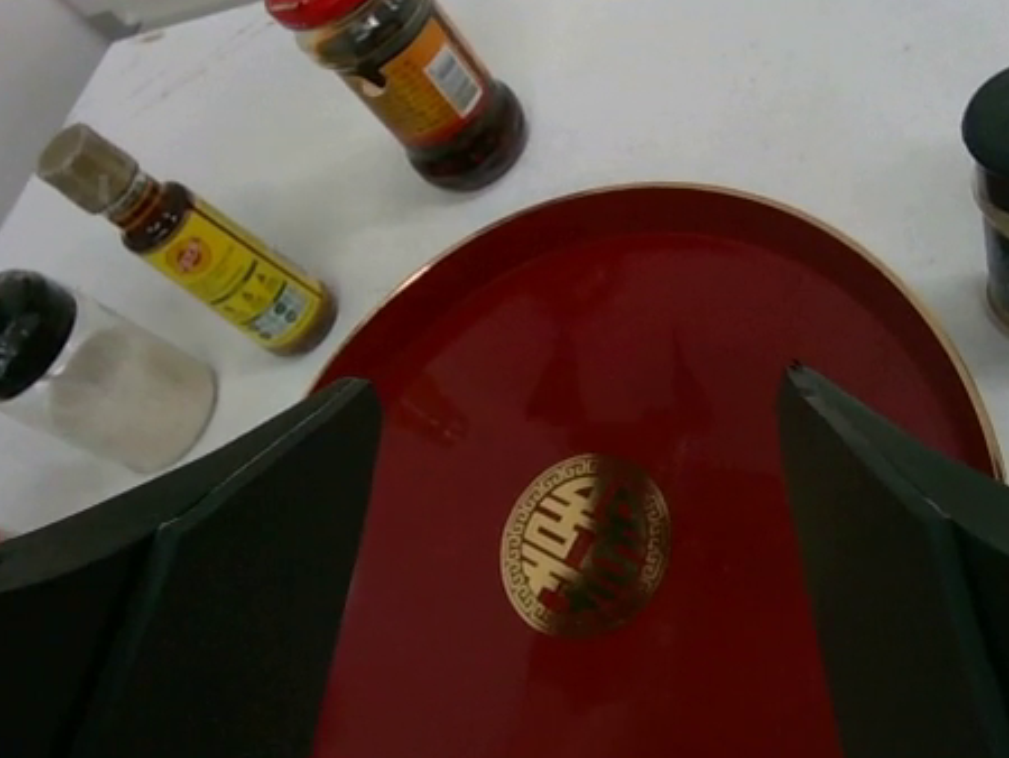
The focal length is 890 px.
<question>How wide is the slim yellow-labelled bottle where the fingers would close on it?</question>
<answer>The width across the slim yellow-labelled bottle works out to 3.4 cm.</answer>
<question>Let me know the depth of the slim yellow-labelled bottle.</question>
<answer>Along the camera's viewing axis, the slim yellow-labelled bottle is 41.5 cm out.</answer>
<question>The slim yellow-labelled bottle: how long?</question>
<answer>Taking its longest dimension, the slim yellow-labelled bottle measures about 15.2 cm.</answer>
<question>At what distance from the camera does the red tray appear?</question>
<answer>From the lens, the red tray is about 31.7 cm away.</answer>
